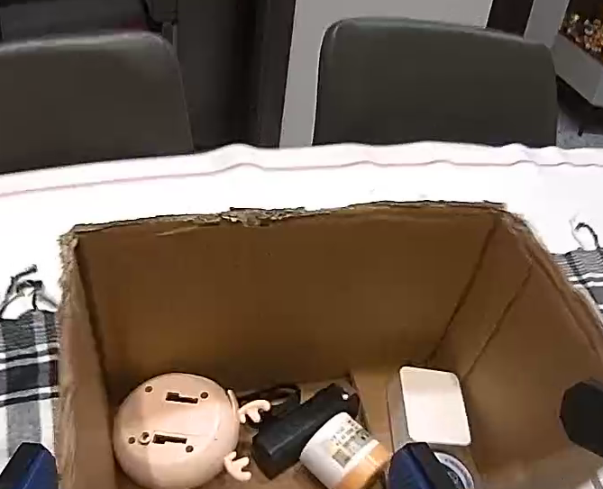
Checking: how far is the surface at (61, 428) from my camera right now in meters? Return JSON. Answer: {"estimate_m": 0.156}
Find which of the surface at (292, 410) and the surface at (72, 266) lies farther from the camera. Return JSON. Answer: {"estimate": "surface at (292, 410)"}
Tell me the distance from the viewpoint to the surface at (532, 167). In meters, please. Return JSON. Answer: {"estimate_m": 0.638}
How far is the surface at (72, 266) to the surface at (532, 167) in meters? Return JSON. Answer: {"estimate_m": 0.578}
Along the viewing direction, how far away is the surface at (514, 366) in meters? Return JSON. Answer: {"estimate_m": 0.295}
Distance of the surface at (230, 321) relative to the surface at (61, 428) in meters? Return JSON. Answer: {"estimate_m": 0.142}
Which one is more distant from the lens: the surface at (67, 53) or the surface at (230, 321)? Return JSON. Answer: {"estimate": "surface at (67, 53)"}
